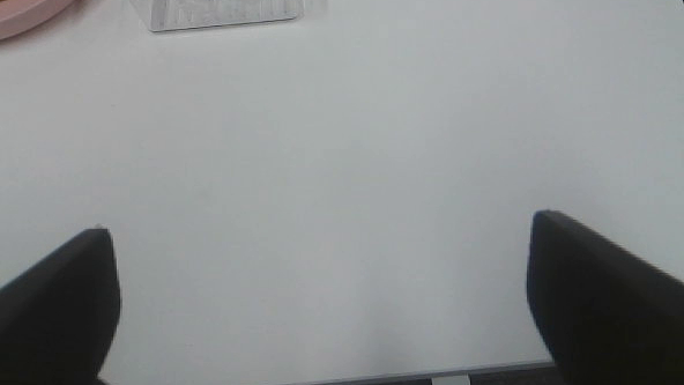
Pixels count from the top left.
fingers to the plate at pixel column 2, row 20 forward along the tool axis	33 cm
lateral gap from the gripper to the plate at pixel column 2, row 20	22 cm left
